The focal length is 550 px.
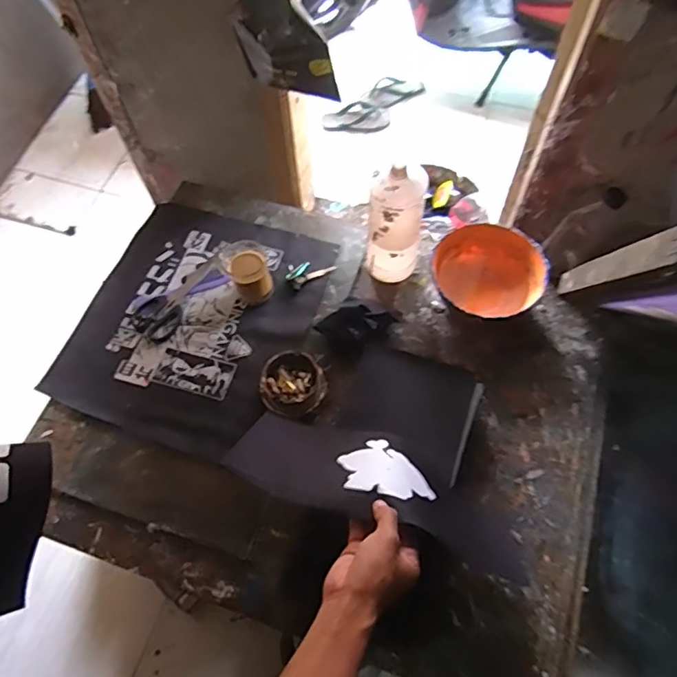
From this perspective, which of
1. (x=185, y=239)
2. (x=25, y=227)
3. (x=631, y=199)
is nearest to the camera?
(x=631, y=199)

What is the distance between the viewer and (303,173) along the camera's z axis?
3.443ft

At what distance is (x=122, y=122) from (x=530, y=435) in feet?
2.984

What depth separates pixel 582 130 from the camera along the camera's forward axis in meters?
0.742

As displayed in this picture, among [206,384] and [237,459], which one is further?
[206,384]

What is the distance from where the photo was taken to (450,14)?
6.256ft

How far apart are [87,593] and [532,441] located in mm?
1089

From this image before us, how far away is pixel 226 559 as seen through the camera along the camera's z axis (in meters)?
0.732

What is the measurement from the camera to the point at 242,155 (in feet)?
3.368

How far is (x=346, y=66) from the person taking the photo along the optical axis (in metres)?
2.051

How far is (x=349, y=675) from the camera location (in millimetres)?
429

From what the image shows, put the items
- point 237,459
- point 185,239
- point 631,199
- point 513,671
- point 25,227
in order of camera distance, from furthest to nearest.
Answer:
point 25,227 > point 185,239 > point 631,199 > point 513,671 > point 237,459

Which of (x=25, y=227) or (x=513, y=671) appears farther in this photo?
(x=25, y=227)

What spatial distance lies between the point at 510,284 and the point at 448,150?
4.279ft

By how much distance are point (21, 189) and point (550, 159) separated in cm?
175.5

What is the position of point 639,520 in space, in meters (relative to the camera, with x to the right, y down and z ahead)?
(0.406, 0.245, 0.736)

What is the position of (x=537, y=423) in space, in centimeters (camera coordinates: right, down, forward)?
(29.3, 12.5, 80.4)

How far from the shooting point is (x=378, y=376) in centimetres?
81.3

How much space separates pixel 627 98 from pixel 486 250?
11.14 inches

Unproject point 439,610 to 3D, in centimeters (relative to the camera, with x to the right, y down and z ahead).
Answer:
(13.1, 35.2, 70.6)

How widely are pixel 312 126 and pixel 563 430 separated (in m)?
1.485

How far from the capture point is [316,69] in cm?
70.5

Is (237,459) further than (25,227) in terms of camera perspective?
No
